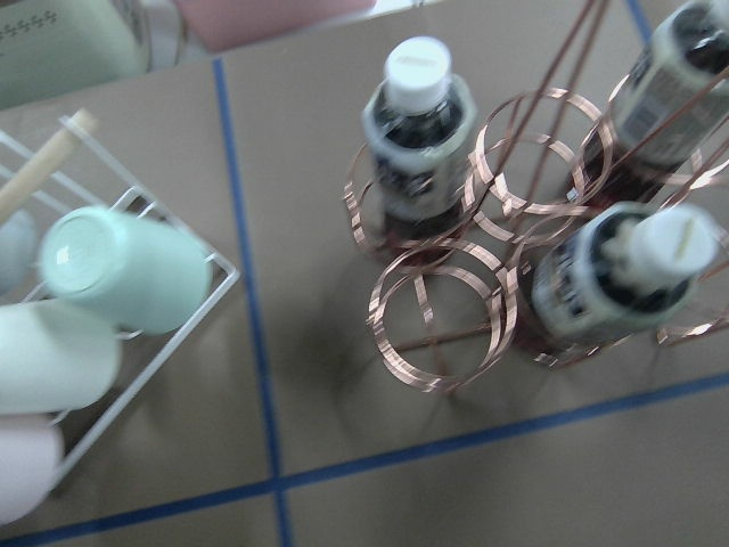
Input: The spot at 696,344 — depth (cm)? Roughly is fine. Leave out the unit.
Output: 42
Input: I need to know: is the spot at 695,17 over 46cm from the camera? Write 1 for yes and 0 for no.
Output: 0
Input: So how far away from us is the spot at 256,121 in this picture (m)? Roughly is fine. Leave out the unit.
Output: 0.50
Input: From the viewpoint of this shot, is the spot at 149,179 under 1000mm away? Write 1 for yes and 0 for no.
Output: 1
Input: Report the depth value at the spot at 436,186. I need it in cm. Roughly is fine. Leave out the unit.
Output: 31
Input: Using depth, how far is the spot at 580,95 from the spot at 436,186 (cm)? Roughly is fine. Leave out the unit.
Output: 26
